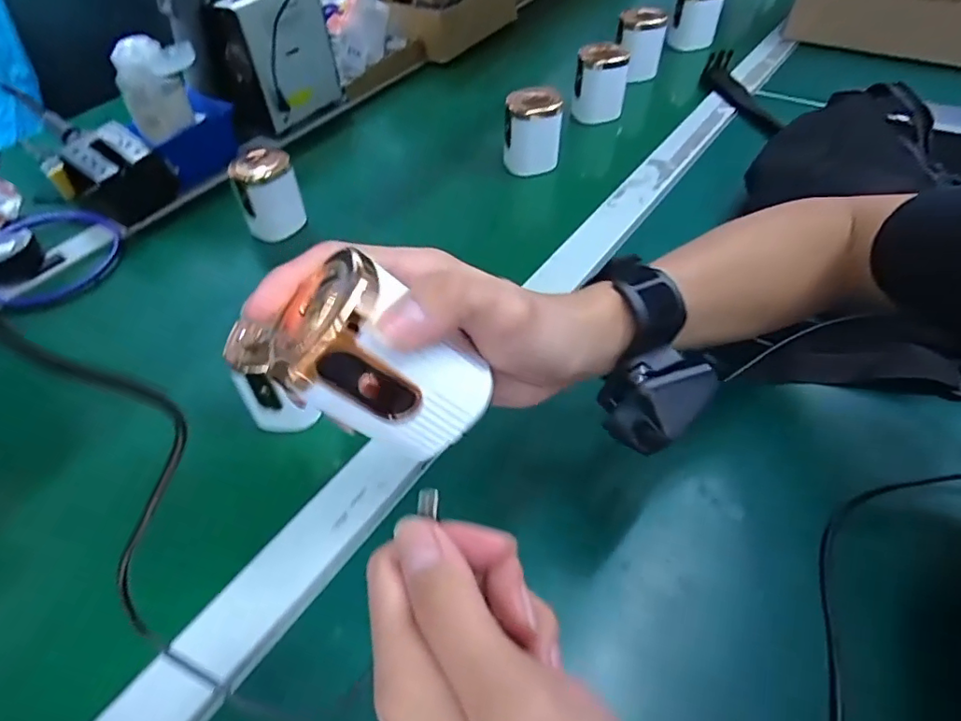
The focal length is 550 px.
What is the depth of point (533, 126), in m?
0.564
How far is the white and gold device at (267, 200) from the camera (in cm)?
56.6
